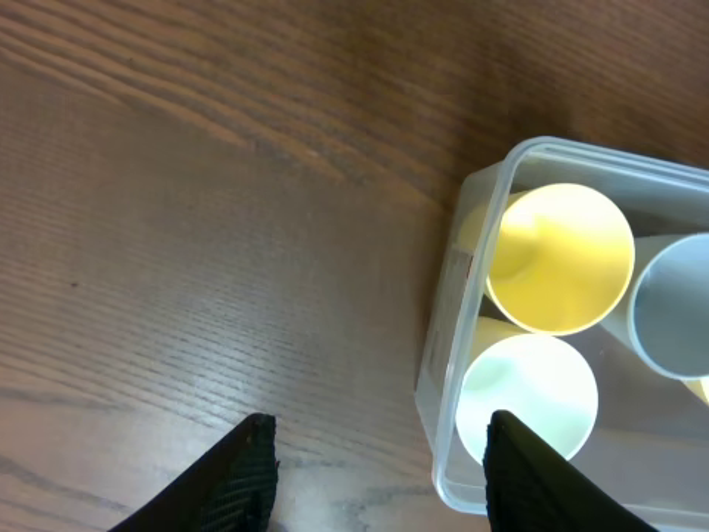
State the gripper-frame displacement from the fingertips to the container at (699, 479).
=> Right: 10.0 inches; down: 9.4 inches; forward: 7.4 inches
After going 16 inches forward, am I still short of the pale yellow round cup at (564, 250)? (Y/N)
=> N
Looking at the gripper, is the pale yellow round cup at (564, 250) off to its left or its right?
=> Right
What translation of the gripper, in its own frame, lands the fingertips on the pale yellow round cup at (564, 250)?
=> Right: 4.6 inches; down: 1.8 inches; forward: 7.5 inches
